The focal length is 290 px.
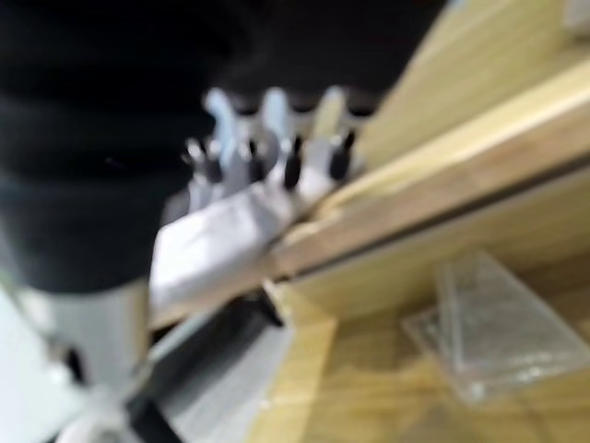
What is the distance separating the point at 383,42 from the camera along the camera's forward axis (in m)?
0.072

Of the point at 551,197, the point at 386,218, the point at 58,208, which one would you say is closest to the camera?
the point at 58,208

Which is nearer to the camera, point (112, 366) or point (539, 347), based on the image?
point (112, 366)

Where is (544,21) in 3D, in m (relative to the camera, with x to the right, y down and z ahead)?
(0.214, -0.173, 0.230)

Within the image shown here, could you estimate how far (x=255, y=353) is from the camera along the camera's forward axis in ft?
2.464

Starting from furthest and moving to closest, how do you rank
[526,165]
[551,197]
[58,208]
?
[551,197] → [526,165] → [58,208]

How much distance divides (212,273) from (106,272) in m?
0.078

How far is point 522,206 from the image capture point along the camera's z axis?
0.939 feet

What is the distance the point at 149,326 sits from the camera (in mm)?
101

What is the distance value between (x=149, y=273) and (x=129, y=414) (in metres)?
0.134

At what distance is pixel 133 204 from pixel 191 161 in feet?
0.055

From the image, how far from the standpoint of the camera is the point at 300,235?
0.142m

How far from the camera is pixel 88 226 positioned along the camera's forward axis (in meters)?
0.064

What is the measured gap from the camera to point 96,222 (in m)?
0.064

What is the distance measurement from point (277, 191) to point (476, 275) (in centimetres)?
26.9

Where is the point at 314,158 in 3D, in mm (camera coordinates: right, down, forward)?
(26, -59, 222)

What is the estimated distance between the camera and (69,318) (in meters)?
0.082

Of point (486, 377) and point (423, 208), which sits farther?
point (486, 377)

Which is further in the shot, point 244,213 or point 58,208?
point 244,213

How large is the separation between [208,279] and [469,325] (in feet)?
0.850

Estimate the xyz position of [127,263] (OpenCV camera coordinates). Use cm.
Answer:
(-4.0, 0.7, 7.6)

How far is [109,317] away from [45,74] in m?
0.065

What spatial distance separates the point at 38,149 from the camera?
5.2 cm
